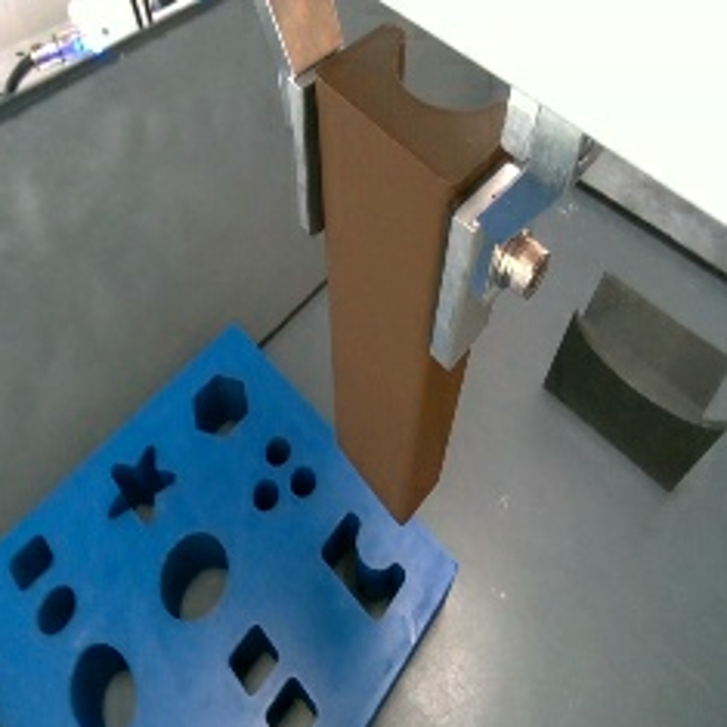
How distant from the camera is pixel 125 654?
28.2 cm

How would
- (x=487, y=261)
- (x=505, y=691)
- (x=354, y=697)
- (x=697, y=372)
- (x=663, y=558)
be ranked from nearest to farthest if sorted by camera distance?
(x=487, y=261) < (x=354, y=697) < (x=505, y=691) < (x=663, y=558) < (x=697, y=372)

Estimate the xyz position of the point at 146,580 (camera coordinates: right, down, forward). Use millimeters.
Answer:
(-137, 103, 302)

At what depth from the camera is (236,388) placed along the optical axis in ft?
1.256

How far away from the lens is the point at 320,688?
27.8 cm

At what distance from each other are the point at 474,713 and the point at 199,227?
1.151ft

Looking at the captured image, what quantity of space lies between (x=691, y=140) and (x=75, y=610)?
34.4cm

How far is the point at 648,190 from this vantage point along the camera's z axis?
0.541 meters

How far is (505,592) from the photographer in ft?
1.175

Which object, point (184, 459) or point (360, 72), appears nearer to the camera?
point (360, 72)

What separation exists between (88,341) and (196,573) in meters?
0.156

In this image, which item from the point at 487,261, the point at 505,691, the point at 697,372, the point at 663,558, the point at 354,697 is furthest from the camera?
the point at 697,372

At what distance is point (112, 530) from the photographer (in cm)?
31.6

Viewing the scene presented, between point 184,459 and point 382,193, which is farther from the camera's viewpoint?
point 184,459

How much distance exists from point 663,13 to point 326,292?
43.2 centimetres

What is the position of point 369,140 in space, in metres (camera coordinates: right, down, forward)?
(0.002, -0.042, 0.120)

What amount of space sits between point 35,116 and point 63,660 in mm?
280

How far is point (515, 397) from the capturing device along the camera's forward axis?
439 millimetres

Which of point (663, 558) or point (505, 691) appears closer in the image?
point (505, 691)

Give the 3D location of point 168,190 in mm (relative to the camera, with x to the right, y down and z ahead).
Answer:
(-161, -108, 396)

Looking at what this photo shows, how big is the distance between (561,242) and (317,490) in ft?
1.186

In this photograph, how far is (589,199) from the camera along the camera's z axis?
22.51 inches

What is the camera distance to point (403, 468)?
0.196m
